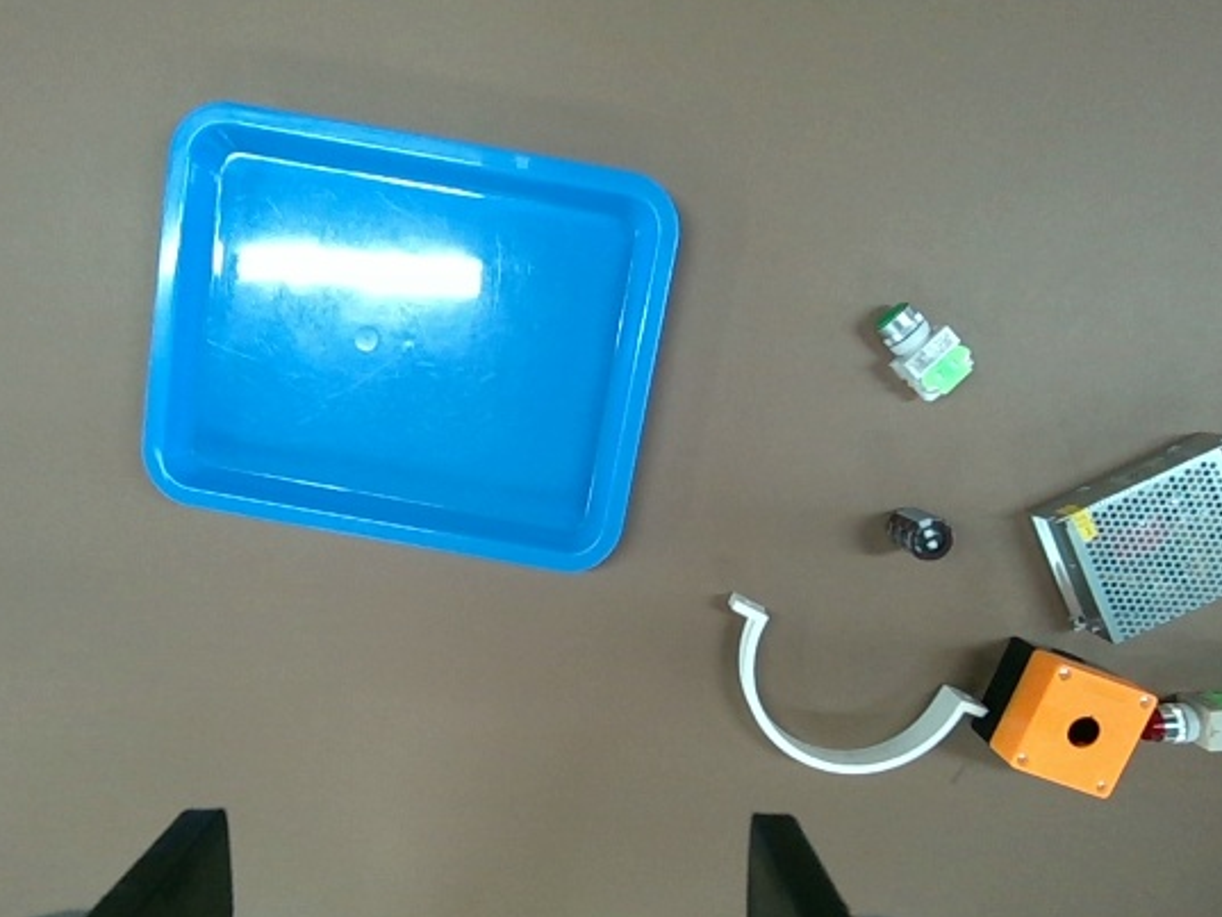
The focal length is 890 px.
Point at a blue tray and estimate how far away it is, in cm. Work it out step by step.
Pixel: (408, 326)
Edge pixels: (157, 294), (650, 380)
Size in pixels = √((650 − 157)² + (380 − 294)²) = 500 px
True size ≈ 33.2 cm
Distance from the camera = focal length × true size ÷ size in pixels = 890 × 33.2 ÷ 500 = 59.1 cm
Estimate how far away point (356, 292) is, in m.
0.60
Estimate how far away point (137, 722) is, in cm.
66.6
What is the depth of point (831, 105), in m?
0.57
